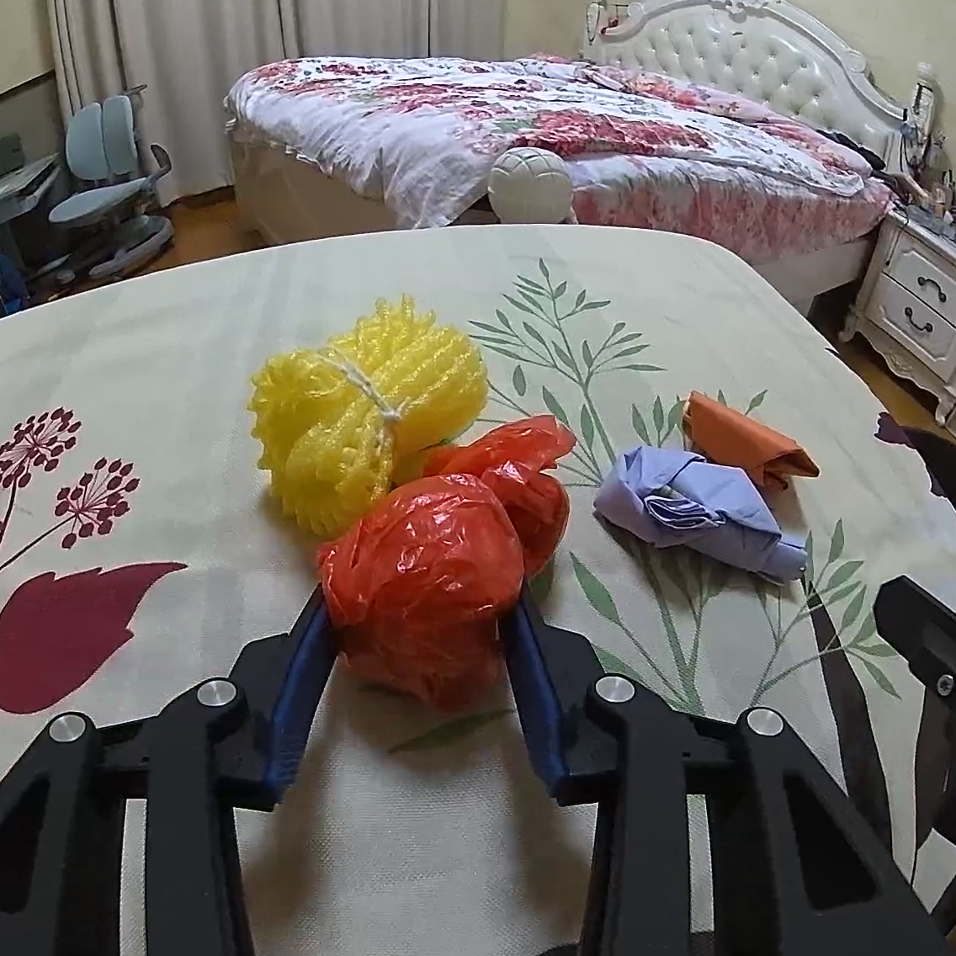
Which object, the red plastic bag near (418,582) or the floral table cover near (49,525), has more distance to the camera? The floral table cover.
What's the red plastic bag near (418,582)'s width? 3.9 cm.
